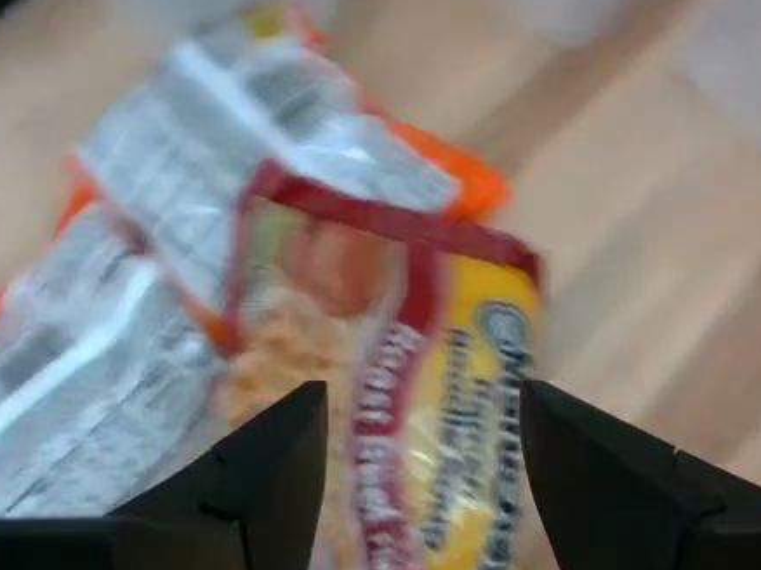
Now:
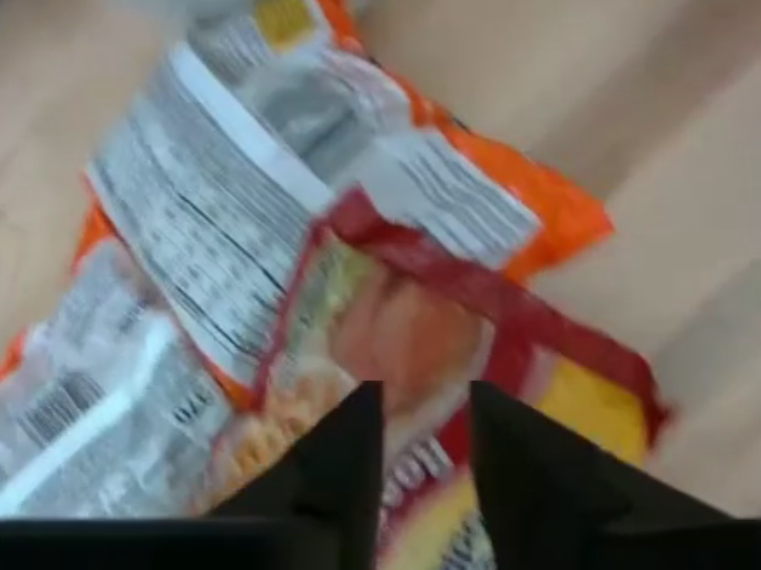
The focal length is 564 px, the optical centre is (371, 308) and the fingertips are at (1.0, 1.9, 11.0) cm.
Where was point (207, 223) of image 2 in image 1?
[198, 177]
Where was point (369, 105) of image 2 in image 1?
[329, 91]
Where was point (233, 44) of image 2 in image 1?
[227, 38]
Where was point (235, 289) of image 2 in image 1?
[218, 230]
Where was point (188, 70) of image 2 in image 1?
[189, 56]
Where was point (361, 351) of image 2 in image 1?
[305, 277]
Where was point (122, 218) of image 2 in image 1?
[114, 180]
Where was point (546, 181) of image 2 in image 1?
[461, 158]
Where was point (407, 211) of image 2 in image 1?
[358, 170]
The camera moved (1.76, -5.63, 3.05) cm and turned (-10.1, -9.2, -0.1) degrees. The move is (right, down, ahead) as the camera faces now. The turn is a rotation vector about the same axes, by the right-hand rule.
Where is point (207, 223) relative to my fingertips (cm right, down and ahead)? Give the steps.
In image 1: (198, 177)
Lens distortion: small
With the camera's turn undone = (198, 177) rotated by (10.1, 9.2, 0.1) degrees = (287, 73)
Parallax in y = 73 - 223 = -150 px
Pixels from centre = 73 - 308 = -235 px
Depth = (focal length * move down - pixels from centre * move ahead) / parallax = (564 * (-5.63) - (-235) * 3.05) / (-150) = (-3175.32 - (-716.75)) / (-150) = -2458.57 / (-150) = 16.4 cm
Right of the camera = (x - centre x) * depth / focal length = (207 - 371) * 16.4 / 564 = -4.8 cm
Down from the camera = (y - centre y) * depth / focal length = (223 - 308) * 16.4 / 564 = -2.5 cm
Offset = (right, down, depth) - fingertips = (-4.8, -2.5, 16.4) - (1.0, 1.9, 11.0) = (-5.8, -4.4, 5.4) cm
Between the fingers? no
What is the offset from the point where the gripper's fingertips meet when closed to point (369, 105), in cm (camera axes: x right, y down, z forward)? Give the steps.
In image 1: (329, 91)
Lens distortion: small
With the camera's turn undone = (329, 91) rotated by (10.1, 9.2, 0.1) degrees = (421, -33)
Parallax in y = -33 - 105 = -138 px
Pixels from centre = -33 - 308 = -341 px
Depth = (focal length * move down - pixels from centre * move ahead) / parallax = (564 * (-5.63) - (-341) * 3.05) / (-138) = (-3175.32 - (-1040.05)) / (-138) = -2135.27 / (-138) = 15.5 cm
Right of the camera = (x - centre x) * depth / focal length = (369 - 371) * 15.5 / 564 = -0.1 cm
Down from the camera = (y - centre y) * depth / focal length = (105 - 308) * 15.5 / 564 = -5.6 cm
Offset = (right, down, depth) - fingertips = (-0.1, -5.6, 15.5) - (1.0, 1.9, 11.0) = (-1.1, -7.5, 4.5) cm
Between the fingers? no
